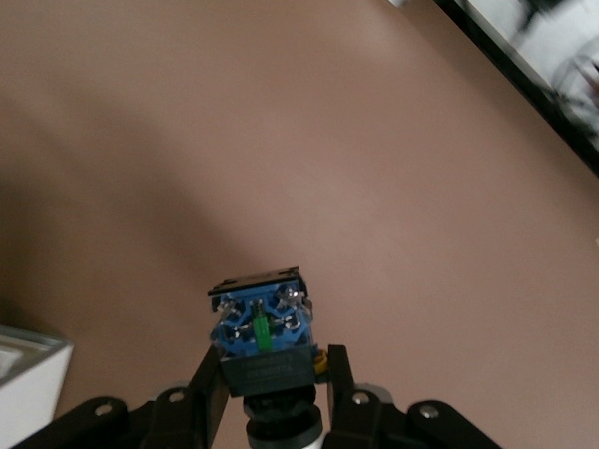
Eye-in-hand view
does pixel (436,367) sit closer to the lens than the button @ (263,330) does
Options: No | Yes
No
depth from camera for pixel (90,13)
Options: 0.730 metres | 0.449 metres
0.449 metres
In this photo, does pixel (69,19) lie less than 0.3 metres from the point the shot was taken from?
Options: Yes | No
No
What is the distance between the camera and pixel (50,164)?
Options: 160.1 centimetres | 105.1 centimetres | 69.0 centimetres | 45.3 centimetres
45.3 centimetres
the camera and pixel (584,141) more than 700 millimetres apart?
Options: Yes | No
No
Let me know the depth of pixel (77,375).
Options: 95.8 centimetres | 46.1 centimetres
46.1 centimetres
